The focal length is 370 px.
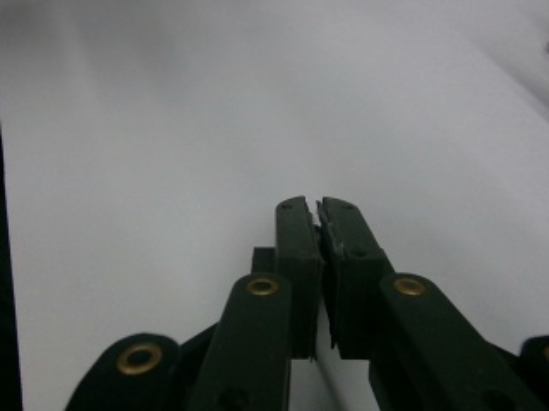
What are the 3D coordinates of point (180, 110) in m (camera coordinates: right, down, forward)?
(-0.037, -0.038, 0.149)

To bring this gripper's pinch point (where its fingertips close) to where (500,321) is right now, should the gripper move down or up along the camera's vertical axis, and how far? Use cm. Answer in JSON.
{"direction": "down", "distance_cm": 2.3}

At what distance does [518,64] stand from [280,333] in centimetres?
15.1

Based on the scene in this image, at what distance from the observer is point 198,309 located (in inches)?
4.26

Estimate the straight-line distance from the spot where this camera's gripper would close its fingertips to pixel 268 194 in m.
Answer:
0.02

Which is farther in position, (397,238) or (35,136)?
(35,136)

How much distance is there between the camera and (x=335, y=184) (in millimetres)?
126

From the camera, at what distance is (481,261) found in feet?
0.36

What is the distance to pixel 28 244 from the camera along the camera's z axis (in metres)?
0.13

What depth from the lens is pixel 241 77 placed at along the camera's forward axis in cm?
15.5

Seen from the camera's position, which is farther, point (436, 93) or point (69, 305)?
point (436, 93)

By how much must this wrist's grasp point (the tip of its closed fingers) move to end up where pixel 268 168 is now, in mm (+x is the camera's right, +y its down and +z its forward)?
(-13, -21, 19)

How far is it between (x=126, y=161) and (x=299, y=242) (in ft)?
0.29

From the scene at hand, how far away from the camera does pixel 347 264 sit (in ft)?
0.23

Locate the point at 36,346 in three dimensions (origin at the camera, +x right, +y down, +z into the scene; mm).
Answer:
(-70, 42, 109)

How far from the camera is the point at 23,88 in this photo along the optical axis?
0.538ft

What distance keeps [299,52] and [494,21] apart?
8.6 centimetres

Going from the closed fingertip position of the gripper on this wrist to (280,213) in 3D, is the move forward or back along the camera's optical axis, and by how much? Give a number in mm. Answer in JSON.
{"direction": "back", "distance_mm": 22}

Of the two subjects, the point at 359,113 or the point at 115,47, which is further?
the point at 115,47

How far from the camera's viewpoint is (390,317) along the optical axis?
0.203 ft

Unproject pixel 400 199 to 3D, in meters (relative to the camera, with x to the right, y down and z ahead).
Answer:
(0.041, -0.002, 0.121)

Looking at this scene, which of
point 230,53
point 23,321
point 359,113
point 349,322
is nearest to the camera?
point 349,322

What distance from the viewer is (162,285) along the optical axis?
115mm

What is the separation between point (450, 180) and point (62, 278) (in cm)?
13.0

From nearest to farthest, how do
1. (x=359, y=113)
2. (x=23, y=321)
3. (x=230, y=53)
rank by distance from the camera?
(x=23, y=321)
(x=359, y=113)
(x=230, y=53)

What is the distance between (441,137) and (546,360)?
0.306ft

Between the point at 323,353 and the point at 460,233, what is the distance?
57 mm
